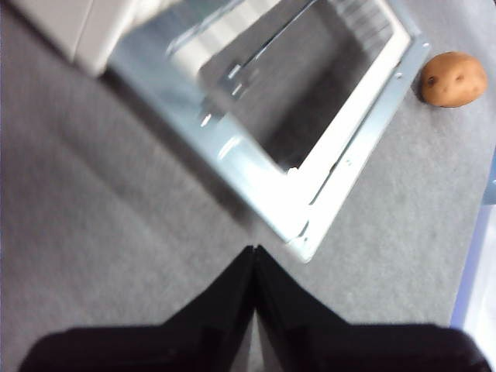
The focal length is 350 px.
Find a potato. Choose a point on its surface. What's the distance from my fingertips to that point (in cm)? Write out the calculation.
Where the fingertips would meet: at (256, 270), depth ≈ 12.3 cm
Potato: at (453, 77), depth ≈ 39.1 cm
Forward = object depth − fingertip depth = 39.1 − 12.3 = 26.8 cm
Right of the fingertips ≈ 22.0 cm
Down from the fingertips ≈ -15.1 cm
Distance = √(forward² + right² + down²) = √(26.8² + 22.0² + (-15.1)²) = 37.8 cm
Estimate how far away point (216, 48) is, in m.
0.218
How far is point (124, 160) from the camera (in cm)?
21.0
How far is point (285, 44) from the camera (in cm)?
31.1
